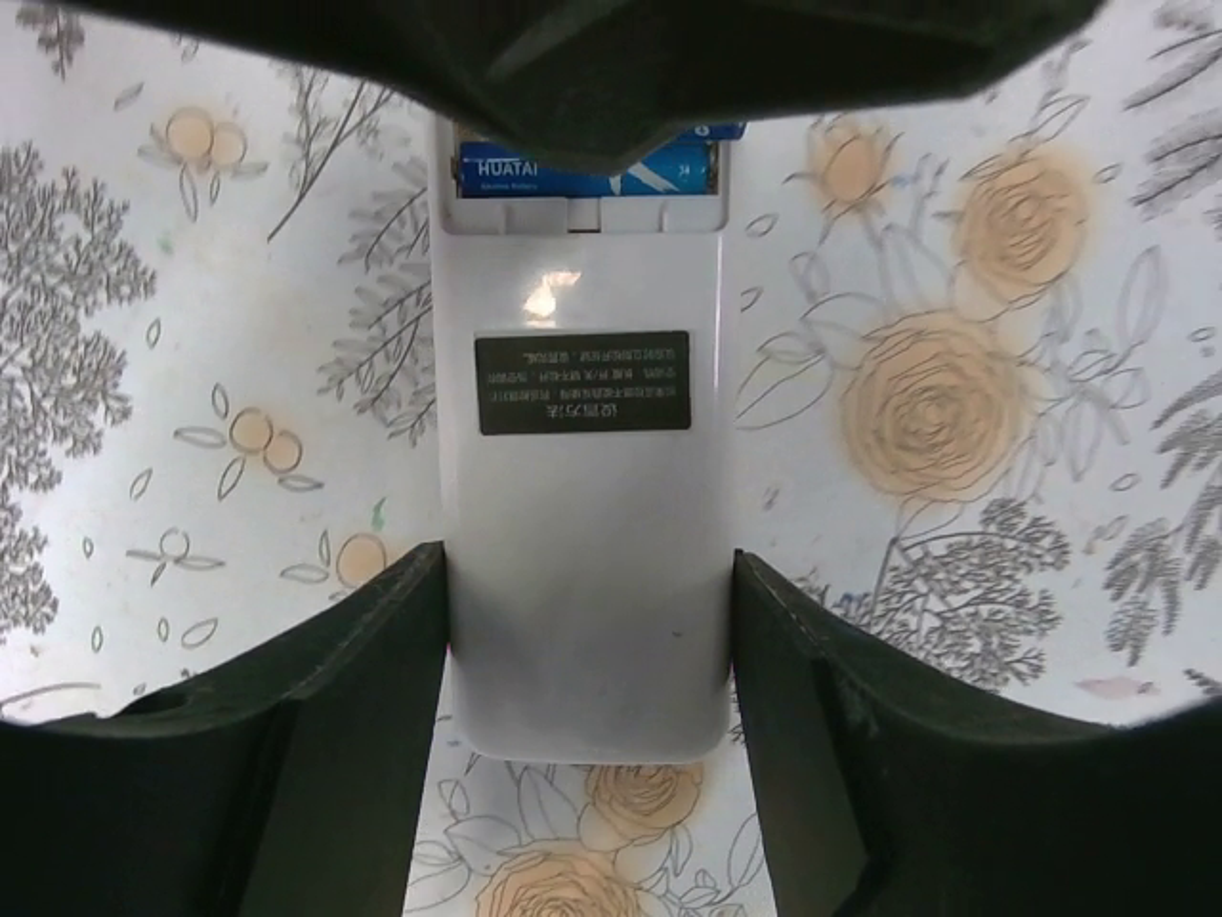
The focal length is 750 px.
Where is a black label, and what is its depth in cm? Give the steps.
Location: (545, 383)
Edges: (478, 386), (688, 380)
Span in the image = √((688 − 478)² + (386 − 380)²) = 210 px
Real span ≈ 3.6 cm
Distance = focal length × real span ÷ span in the image = 750 × 3.6 ÷ 210 = 12.9 cm
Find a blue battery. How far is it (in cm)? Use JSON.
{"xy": [489, 170], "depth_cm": 12.3}
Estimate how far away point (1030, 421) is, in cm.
16.1
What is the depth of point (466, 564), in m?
0.136
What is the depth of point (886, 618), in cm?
16.8
